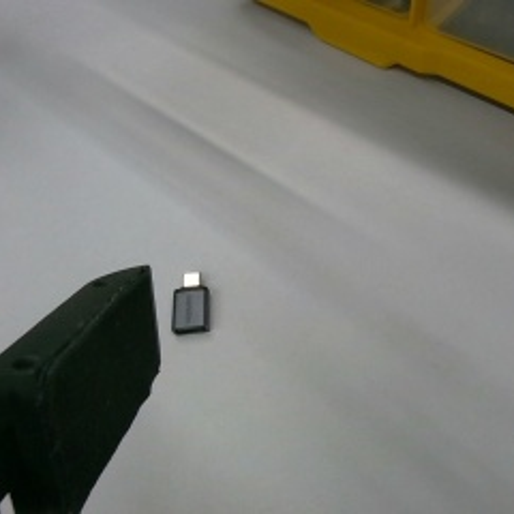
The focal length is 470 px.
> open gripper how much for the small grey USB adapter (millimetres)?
14 mm
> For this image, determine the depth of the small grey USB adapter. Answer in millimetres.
189 mm
